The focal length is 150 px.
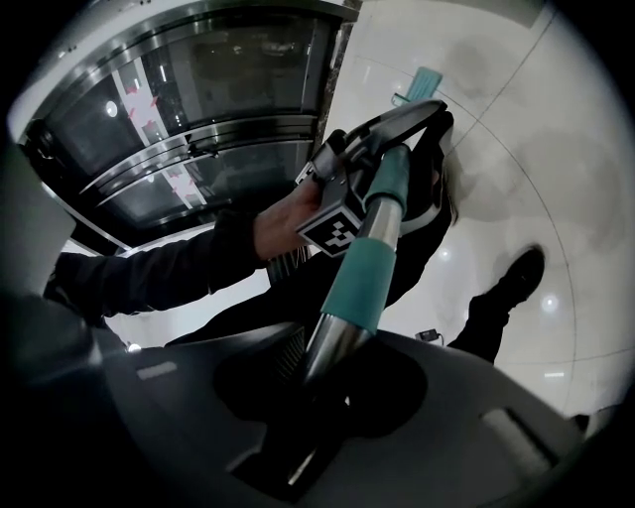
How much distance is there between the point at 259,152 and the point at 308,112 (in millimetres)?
570

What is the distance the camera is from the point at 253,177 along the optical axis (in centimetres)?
146.4

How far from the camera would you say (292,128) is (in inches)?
44.36

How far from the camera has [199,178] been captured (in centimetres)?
115.9

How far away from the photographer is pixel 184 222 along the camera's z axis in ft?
4.76

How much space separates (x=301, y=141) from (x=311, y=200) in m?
1.47

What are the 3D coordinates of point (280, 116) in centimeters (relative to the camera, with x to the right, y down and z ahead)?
(-31.7, -110.0, 96.3)

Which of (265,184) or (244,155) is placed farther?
(265,184)

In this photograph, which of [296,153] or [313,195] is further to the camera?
[296,153]

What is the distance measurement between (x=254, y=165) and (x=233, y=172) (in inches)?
8.84

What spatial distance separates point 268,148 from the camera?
1.20 meters

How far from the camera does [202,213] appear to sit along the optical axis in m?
1.55

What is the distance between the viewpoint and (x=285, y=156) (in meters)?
1.36

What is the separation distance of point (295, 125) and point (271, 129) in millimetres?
218

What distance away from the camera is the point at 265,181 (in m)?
1.58

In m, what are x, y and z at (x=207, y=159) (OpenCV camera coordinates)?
(-0.985, -0.810, 1.023)

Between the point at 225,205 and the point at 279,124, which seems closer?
the point at 279,124

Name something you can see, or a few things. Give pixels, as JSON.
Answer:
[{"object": "metal-and-teal pole", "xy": [362, 269]}]
